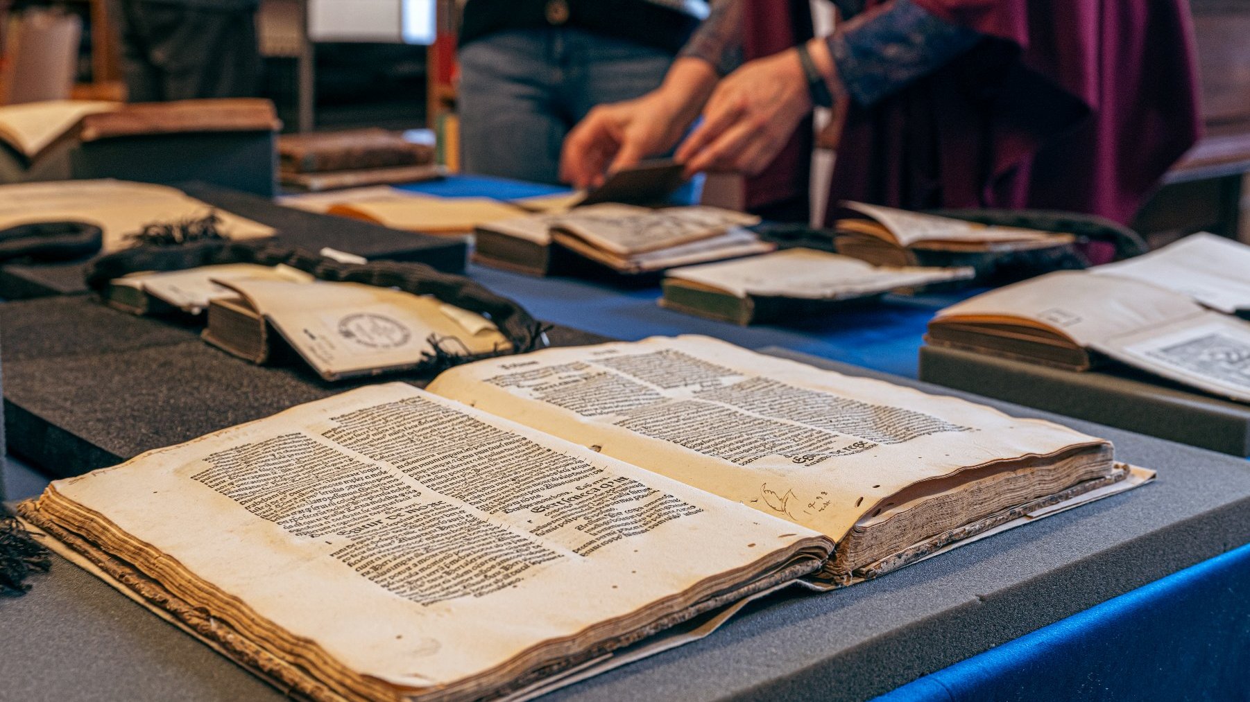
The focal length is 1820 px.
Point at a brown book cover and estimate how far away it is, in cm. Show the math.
Location: (182, 118)
Opposite edges: (84, 125), (277, 113)
Size in pixels = √((277 − 84)² + (125 − 113)²) = 193 px
Actual size ≈ 20.0 cm
Depth = focal length × actual size / size in pixels = 1820 × 20.0 / 193 = 188.6 cm
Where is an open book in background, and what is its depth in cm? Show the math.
Location: (790, 284)
Opposite edges: (660, 299), (972, 274)
Size in pixels = √((972 − 660)² + (299 − 274)²) = 313 px
Actual size ≈ 22.1 cm
Depth = focal length × actual size / size in pixels = 1820 × 22.1 / 313 = 128.5 cm
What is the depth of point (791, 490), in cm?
83.7
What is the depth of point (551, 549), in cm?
79.2
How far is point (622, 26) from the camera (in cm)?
208.3
